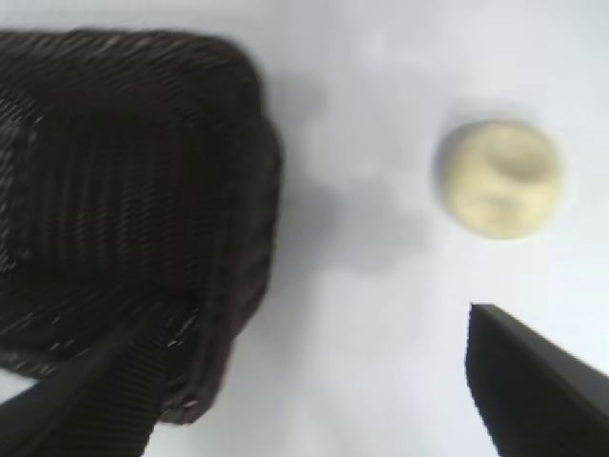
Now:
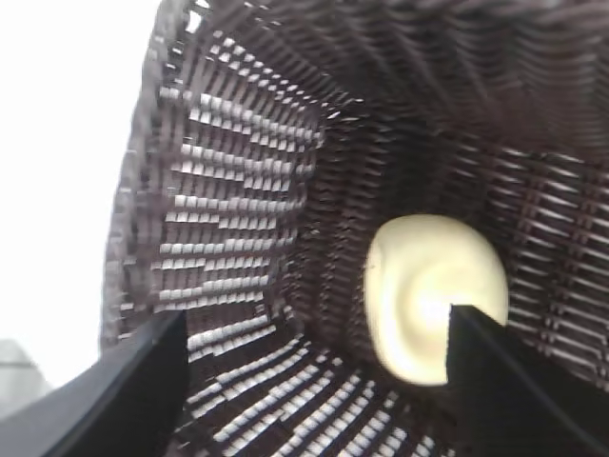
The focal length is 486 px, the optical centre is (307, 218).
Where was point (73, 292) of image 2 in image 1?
out of view
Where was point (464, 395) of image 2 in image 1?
on the gripper
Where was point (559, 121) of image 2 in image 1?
[112, 99]
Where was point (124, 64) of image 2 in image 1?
out of view
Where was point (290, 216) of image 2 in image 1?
[16, 187]
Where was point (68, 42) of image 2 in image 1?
out of view
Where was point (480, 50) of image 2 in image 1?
[43, 69]
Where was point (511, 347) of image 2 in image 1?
on the gripper
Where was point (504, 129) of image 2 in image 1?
[106, 109]
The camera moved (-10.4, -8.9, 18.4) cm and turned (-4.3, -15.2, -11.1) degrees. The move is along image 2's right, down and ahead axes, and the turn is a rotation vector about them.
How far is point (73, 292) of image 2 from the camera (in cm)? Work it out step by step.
In image 1: out of view, so can't triangulate
Depth ≈ 40.8 cm
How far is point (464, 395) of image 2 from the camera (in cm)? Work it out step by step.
In image 1: it moves with the camera, so can't triangulate
Depth ≈ 11.1 cm
